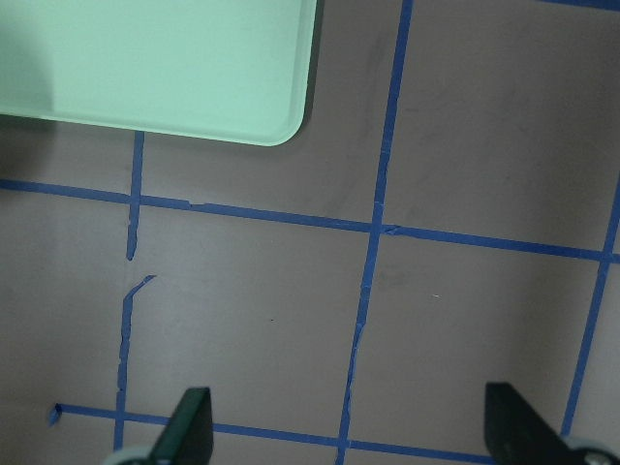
lens-to-point at x=586, y=416 distance:
49 centimetres.
distance camera to the point at x=423, y=210:
45 centimetres.
the point at x=460, y=216 camera depth:
45 centimetres.
